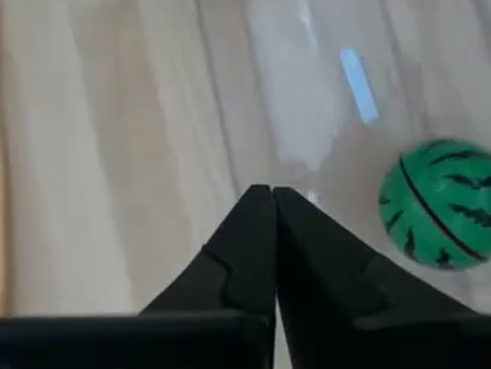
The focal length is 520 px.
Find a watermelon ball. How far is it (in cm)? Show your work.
Location: (450, 196)
Edge pixels: (448, 139), (448, 268)
Size in pixels = 268 - 139 = 129 px
True size ~ 5.9 cm
Depth = focal length * true size / size in pixels = 520 * 5.9 / 129 = 23.8 cm
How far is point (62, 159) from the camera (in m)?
0.332
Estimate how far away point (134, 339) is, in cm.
3.5
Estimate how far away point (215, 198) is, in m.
0.307
